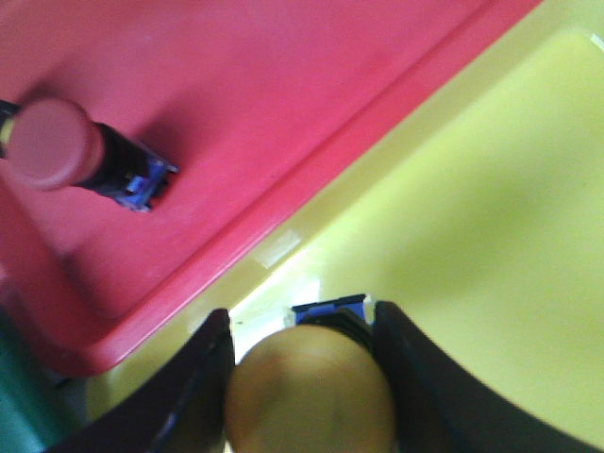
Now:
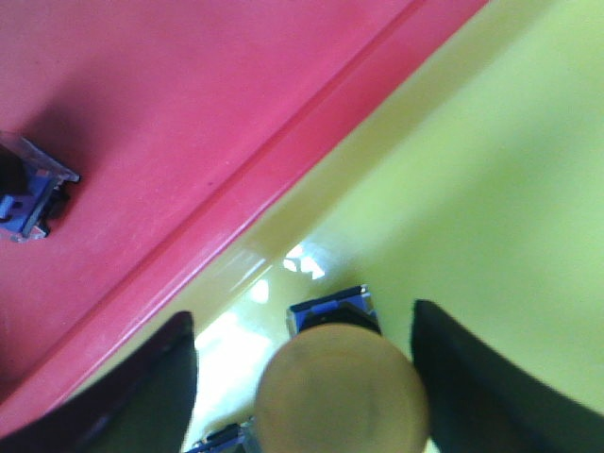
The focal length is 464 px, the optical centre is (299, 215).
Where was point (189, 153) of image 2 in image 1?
[258, 154]
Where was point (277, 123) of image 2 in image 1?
[324, 135]
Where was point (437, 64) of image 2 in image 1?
[440, 97]
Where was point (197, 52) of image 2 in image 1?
[268, 83]
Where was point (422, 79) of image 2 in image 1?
[429, 107]
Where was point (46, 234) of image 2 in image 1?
[149, 209]
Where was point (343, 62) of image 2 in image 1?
[373, 94]
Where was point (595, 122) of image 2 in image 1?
[553, 142]
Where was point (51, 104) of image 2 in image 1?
[158, 116]
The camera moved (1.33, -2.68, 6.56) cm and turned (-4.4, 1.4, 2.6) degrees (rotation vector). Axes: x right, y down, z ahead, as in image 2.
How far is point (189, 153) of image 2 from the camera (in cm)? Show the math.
In image 1: (258, 154)
Lens distortion: small
Corrected for the turn = (258, 154) rotated by (4.4, -1.4, -2.6) degrees = (242, 119)
Disparity in x = 242 − 189 = 53 px
Pixels from centre = 242 − 299 = -57 px
Depth = (focal length × move right − pixels from centre × move ahead) / disparity = (464 × 1.33 − (-57) × 6.56) / 53 = (617.12 − (-373.92)) / 53 = 991.04 / 53 = 18.7 cm
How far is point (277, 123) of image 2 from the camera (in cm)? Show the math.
In image 1: (324, 135)
Lens distortion: small
Corrected for the turn = (324, 135) rotated by (4.4, -1.4, -2.6) degrees = (308, 97)
Disparity in x = 308 − 277 = 31 px
Pixels from centre = 308 − 299 = 9 px
Depth = (focal length × move right − pixels from centre × move ahead) / disparity = (464 × 1.33 − 9 × 6.56) / 31 = (617.12 − 59.04) / 31 = 558.08 / 31 = 18.0 cm
